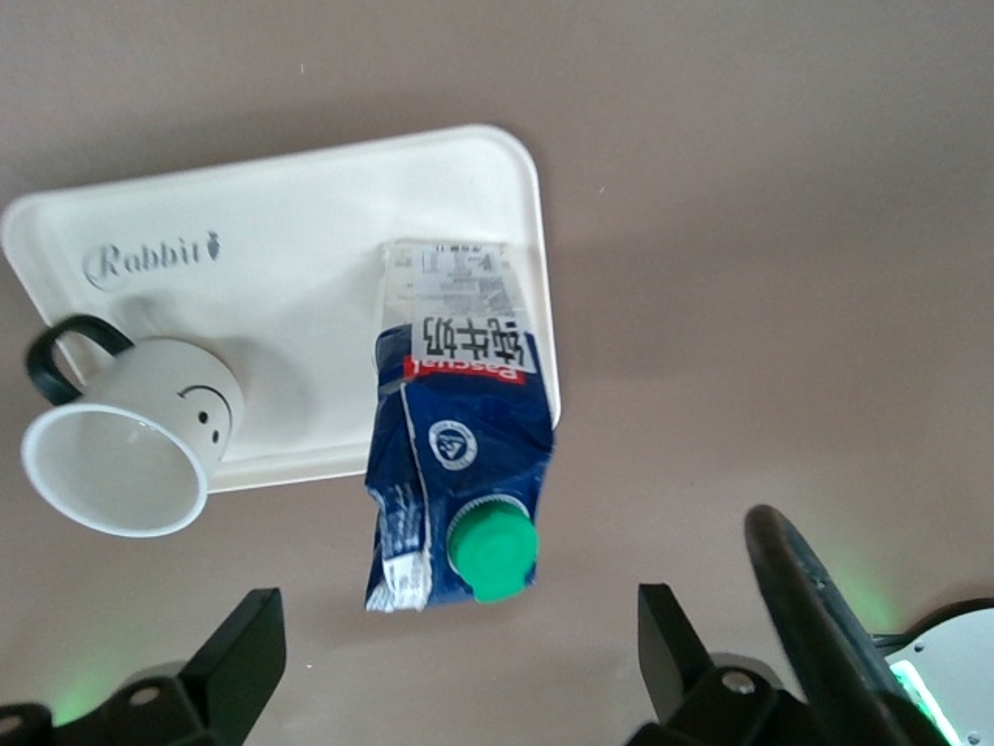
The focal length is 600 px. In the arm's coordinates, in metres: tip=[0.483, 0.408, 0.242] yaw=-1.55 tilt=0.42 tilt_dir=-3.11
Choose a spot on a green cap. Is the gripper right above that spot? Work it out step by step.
Green cap: pixel (494, 540)
Spot straight below the gripper: (461, 578)
Offset right in the image ~ 0.009 m
Offset up in the image ~ 0.011 m
Image right, in the arm's axes = (cos(yaw), sin(yaw)) = (cos(-1.55), sin(-1.55)) = (0.021, -1.000)
Image up, in the arm's axes = (-sin(yaw), cos(yaw)) = (1.000, 0.021)
Move = offset right * image right + offset up * image up = 0.009 * (0.021, -1.000) + 0.011 * (1.000, 0.021) = (0.011, -0.009) m
Target = tip + move = (0.483, 0.408) + (0.011, -0.009) = (0.494, 0.399) m
Length of the move = sqrt(0.011**2 + (-0.009)**2) = 0.014 m
Lined up (within 0.02 m)? 0.014 < 0.02, so yes
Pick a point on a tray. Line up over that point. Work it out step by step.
Tray: pixel (250, 260)
Spot straight below the gripper: (461, 578)
Offset right in the image ~ -0.135 m
Offset up in the image ~ 0.011 m
Image right, in the arm's axes = (cos(yaw), sin(yaw)) = (cos(-1.55), sin(-1.55)) = (0.021, -1.000)
Image up, in the arm's axes = (-sin(yaw), cos(yaw)) = (1.000, 0.021)
Move = offset right * image right + offset up * image up = -0.135 * (0.021, -1.000) + 0.011 * (1.000, 0.021) = (0.008, 0.135) m
Target = tip + move = (0.483, 0.408) + (0.008, 0.135) = (0.491, 0.543) m
Length of the move = sqrt(0.008**2 + 0.135**2) = 0.135 m
Lined up already (within 0.02 m)? 0.135 >= 0.02, so no
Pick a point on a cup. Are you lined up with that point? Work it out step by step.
Cup: pixel (126, 454)
Spot straight below the gripper: (461, 578)
Offset right in the image ~ -0.218 m
Offset up in the image ~ -0.094 m, ignoring height (the point only appears above the landing spot because of the viewpoint)
Image right, in the arm's axes = (cos(yaw), sin(yaw)) = (cos(-1.55), sin(-1.55)) = (0.021, -1.000)
Image up, in the arm's axes = (-sin(yaw), cos(yaw)) = (1.000, 0.021)
Move = offset right * image right + offset up * image up = -0.218 * (0.021, -1.000) + (-0.094) * (1.000, 0.021) = (-0.099, 0.216) m
Target = tip + move = (0.483, 0.408) + (-0.099, 0.216) = (0.384, 0.624) m
Length of the move = sqrt((-0.099)**2 + 0.216**2) = 0.238 m
Lined up (within 0.02 m)? 0.238 >= 0.02, so no
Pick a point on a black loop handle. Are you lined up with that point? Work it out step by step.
Black loop handle: pixel (47, 376)
Spot straight below the gripper: (461, 578)
Offset right in the image ~ -0.227 m
Offset up in the image ~ -0.025 m, ignoring height (the point only appears above the landing spot because of the viewpoint)
Image right, in the arm's axes = (cos(yaw), sin(yaw)) = (cos(-1.55), sin(-1.55)) = (0.021, -1.000)
Image up, in the arm's axes = (-sin(yaw), cos(yaw)) = (1.000, 0.021)
Move = offset right * image right + offset up * image up = -0.227 * (0.021, -1.000) + (-0.025) * (1.000, 0.021) = (-0.030, 0.226) m
Target = tip + move = (0.483, 0.408) + (-0.030, 0.226) = (0.453, 0.634) m
Length of the move = sqrt((-0.030)**2 + 0.226**2) = 0.228 m
Lined up (within 0.02 m)? 0.228 >= 0.02, so no
